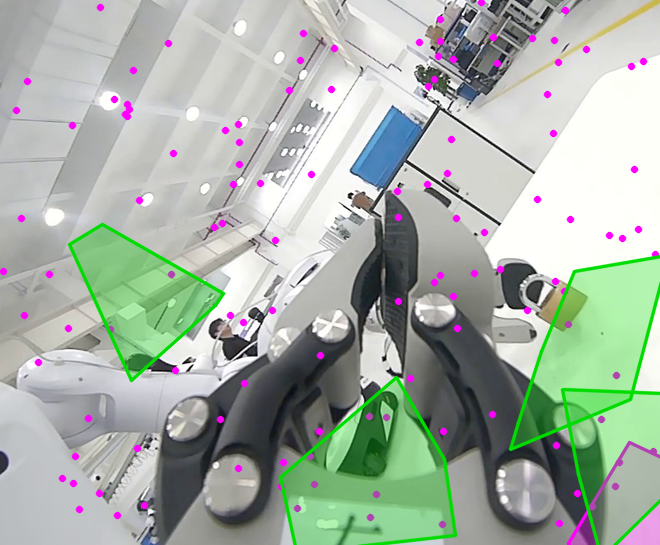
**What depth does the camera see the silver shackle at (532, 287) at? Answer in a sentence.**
The depth is 0.40 metres.

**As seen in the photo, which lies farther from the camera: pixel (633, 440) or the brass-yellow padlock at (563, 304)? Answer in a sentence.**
The brass-yellow padlock at (563, 304) is further.

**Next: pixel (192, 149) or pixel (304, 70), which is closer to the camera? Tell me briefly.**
Closer: pixel (192, 149)

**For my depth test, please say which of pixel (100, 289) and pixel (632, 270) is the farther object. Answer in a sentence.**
Pixel (100, 289) is deeper.

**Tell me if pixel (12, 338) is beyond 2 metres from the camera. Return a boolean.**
true

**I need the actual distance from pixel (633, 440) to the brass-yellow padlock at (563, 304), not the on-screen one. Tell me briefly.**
About 0.15 metres, straight-line.

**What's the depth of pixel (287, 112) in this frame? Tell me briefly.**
Roughly 6.20 metres from the viewpoint.

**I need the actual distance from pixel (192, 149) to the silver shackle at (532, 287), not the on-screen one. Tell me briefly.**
5.37 metres or so.

